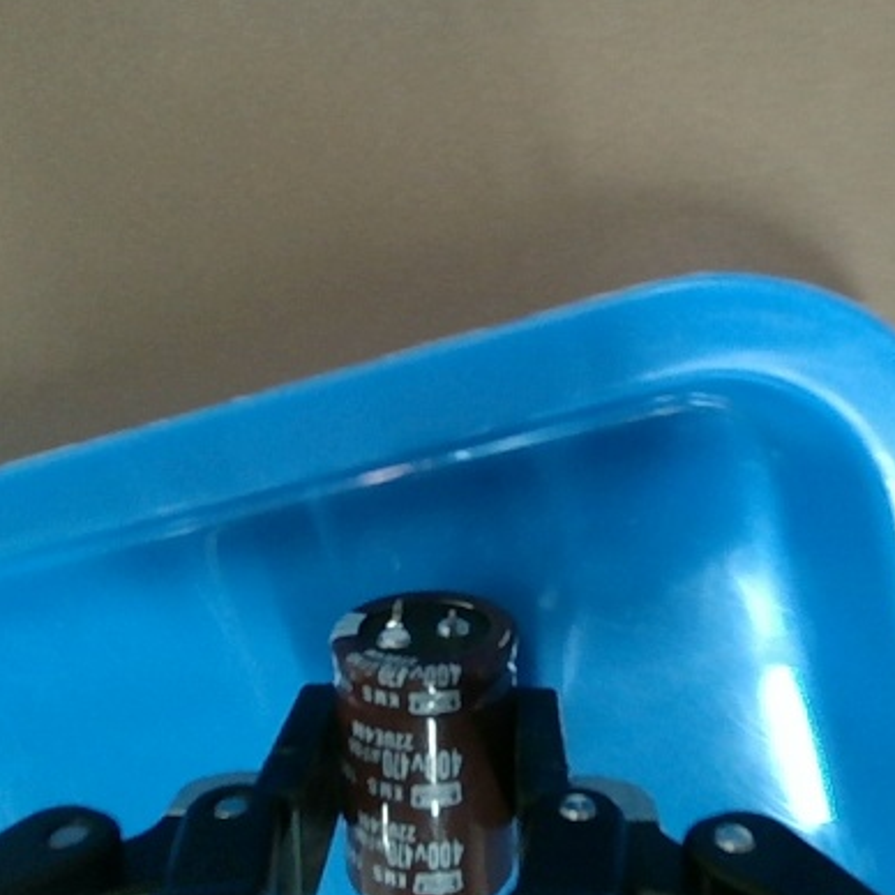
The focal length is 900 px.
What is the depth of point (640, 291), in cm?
12.1
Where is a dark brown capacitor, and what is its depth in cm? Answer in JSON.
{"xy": [423, 757], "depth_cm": 13.3}
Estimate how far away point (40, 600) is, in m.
0.178
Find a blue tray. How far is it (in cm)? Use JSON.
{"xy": [891, 561], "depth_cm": 12.9}
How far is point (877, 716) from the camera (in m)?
0.150
